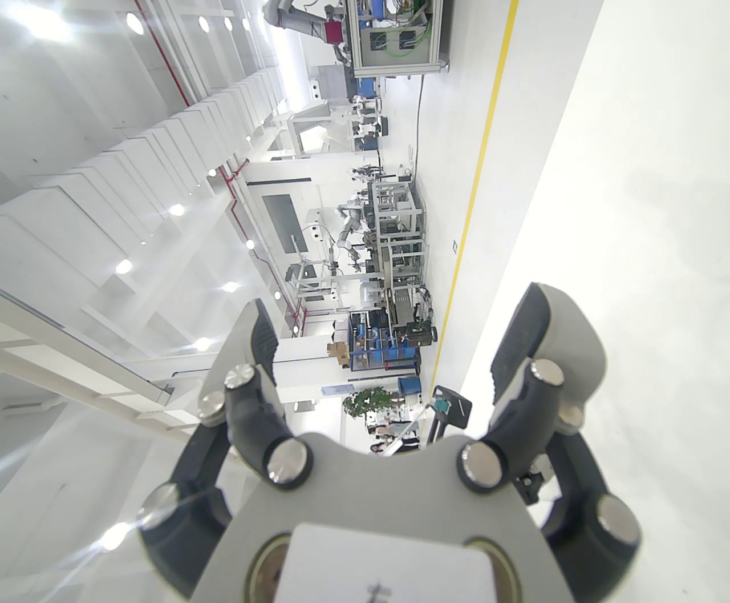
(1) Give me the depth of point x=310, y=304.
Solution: 6.67 m.
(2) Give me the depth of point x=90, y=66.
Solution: 3.18 m.
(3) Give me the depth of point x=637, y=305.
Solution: 0.22 m.
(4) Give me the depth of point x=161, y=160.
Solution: 3.44 m.
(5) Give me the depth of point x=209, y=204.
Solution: 4.76 m.
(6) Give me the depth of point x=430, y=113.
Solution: 3.28 m.
